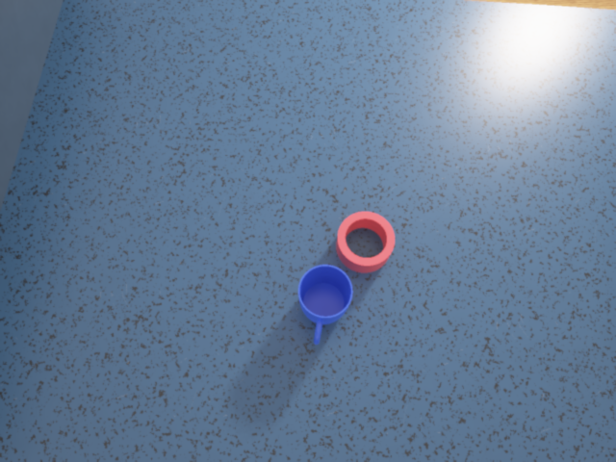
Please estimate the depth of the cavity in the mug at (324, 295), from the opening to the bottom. 9.3 cm
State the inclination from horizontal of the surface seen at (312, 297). 0 deg
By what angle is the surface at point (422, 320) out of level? 0 deg
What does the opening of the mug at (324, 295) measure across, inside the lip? 8.6 cm
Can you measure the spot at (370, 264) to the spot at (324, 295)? 10.2 cm
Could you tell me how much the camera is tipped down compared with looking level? 70 deg
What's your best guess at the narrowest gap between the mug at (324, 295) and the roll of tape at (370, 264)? 3.7 cm
